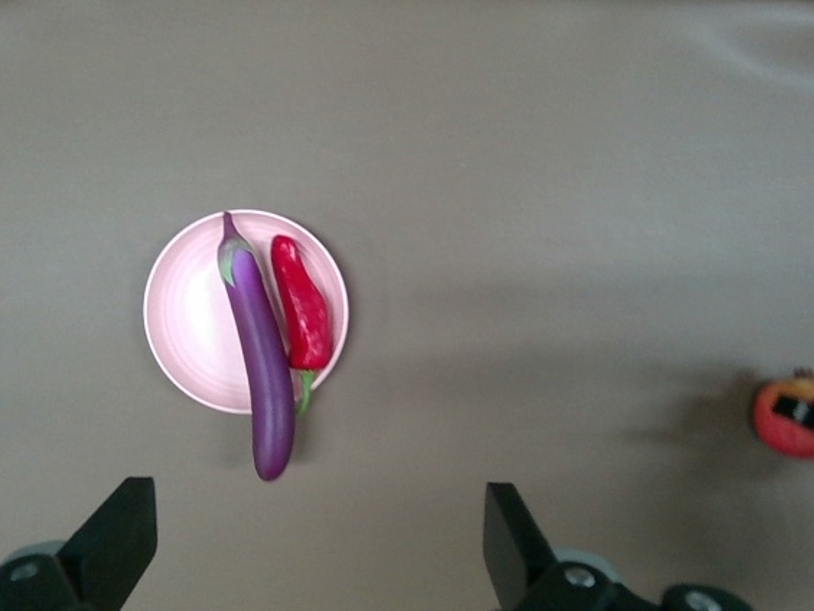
Operator: Say whether the arm needs to shift left or right to align with the pink plate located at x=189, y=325.
Robot: left
Operator: Tell me the distance from the viewpoint to the red chili pepper. Use centimetres. Round it. Spell it out.
Robot: fifty-three centimetres
Operator: How much lateral travel brings the tool tip in line with the red chili pepper, in centimetres? Round it. Spell it out.
Robot: left: four centimetres
Operator: Compute the lateral displacement of the eggplant from the center of the fingertips. Use centimetres. Round it. Spell it out.
Robot: left: eight centimetres
